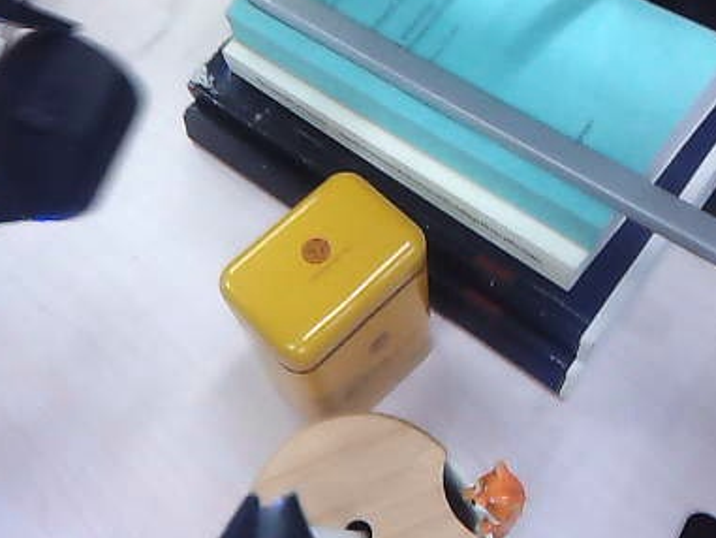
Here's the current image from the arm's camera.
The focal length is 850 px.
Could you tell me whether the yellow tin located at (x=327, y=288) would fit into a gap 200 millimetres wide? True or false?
true
